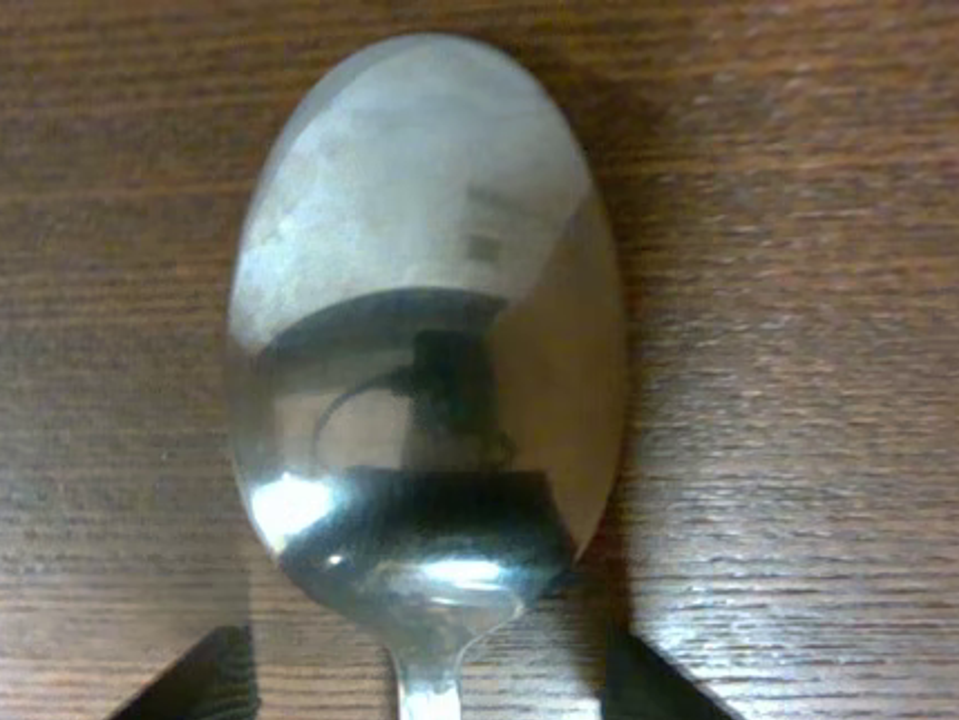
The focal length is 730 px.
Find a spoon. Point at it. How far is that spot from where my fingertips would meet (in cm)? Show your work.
Where the fingertips would meet: at (418, 666), depth ≈ 9.5 cm
Spoon: at (430, 320), depth ≈ 6.8 cm
Ahead = object depth − fingertip depth = 6.8 − 9.5 = -2.7 cm
Right of the fingertips ≈ 0.1 cm
Down from the fingertips ≈ -4.2 cm
Distance = √(ahead² + right² + down²) = √((-2.7)² + 0.1² + (-4.2)²) = 5.0 cm
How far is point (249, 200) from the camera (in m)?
0.083
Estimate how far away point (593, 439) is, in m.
0.074
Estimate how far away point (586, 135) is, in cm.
7.8
